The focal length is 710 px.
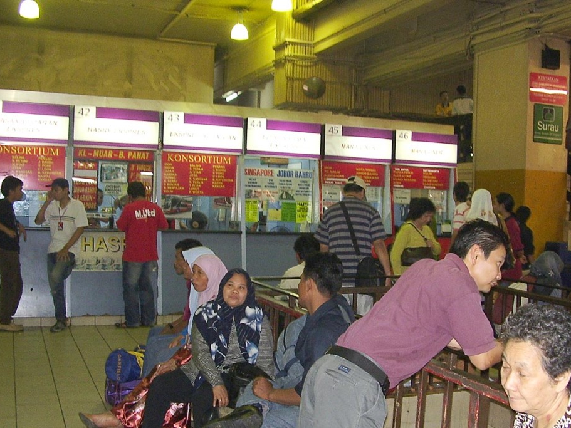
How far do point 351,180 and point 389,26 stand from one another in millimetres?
6003

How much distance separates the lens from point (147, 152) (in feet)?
28.9

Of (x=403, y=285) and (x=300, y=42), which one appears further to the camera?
(x=300, y=42)

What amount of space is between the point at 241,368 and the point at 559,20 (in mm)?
7889

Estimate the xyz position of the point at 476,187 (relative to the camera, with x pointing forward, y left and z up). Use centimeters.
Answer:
(1108, -300, 42)

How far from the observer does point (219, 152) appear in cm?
890

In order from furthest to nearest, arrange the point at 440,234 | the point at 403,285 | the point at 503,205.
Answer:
1. the point at 440,234
2. the point at 503,205
3. the point at 403,285

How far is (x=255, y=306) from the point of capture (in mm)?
4129

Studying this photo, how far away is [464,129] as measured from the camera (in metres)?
13.6

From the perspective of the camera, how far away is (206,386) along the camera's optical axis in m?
4.02

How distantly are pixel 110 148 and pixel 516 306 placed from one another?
5.17 metres

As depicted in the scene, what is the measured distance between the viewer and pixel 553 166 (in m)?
10.5

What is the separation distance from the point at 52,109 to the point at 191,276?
401 cm

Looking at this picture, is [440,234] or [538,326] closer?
[538,326]

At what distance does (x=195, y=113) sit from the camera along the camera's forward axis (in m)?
8.75

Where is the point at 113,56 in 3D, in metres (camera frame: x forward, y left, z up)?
(15.88, 3.84, 3.50)

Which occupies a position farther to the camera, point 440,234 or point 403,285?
point 440,234

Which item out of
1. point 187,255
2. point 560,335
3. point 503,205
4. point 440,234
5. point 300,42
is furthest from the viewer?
point 300,42

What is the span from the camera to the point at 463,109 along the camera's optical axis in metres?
14.3

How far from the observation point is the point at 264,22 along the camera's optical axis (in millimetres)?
15237

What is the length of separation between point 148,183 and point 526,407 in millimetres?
7354

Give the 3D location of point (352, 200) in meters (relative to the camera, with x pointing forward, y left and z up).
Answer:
(6.53, -0.62, 0.12)

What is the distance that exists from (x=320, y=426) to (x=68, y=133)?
21.6 ft
